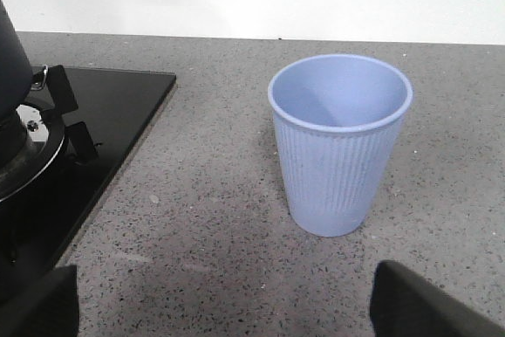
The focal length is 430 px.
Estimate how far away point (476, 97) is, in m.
0.413
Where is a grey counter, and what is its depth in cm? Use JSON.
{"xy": [209, 267], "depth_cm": 29.9}
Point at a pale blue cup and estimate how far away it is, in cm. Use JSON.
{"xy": [339, 145], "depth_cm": 23.1}
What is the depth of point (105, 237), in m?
0.327
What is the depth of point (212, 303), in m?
0.278
